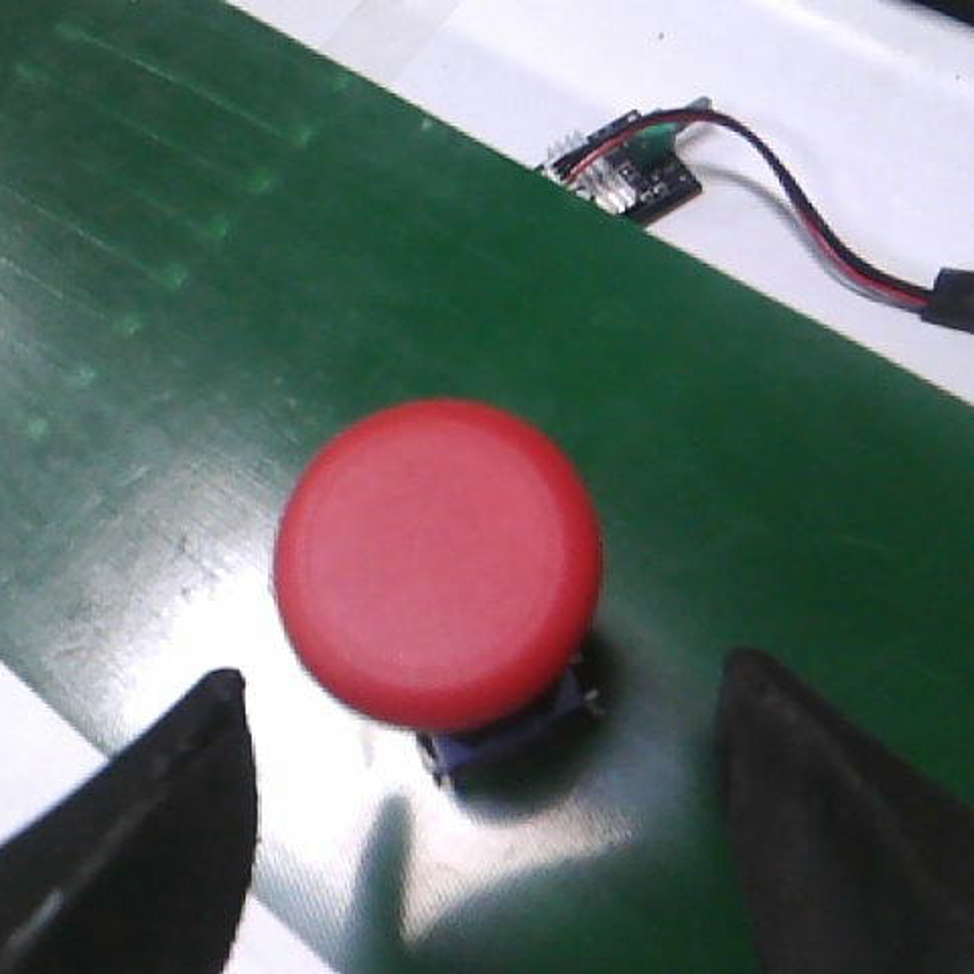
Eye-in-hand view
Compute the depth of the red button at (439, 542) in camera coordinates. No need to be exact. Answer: around 12 cm
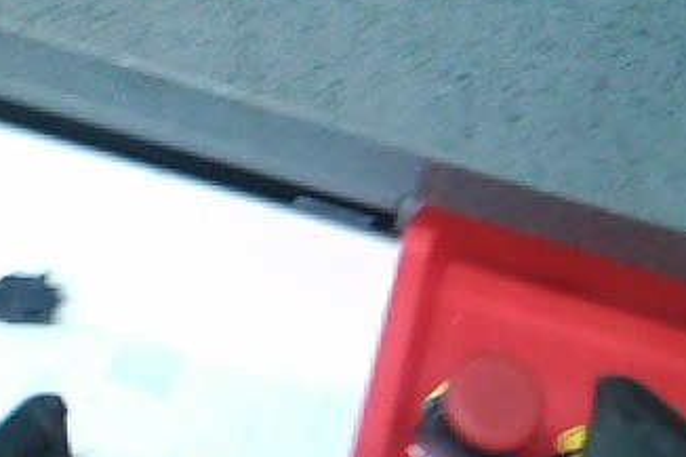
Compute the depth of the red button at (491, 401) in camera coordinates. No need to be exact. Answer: around 39 cm
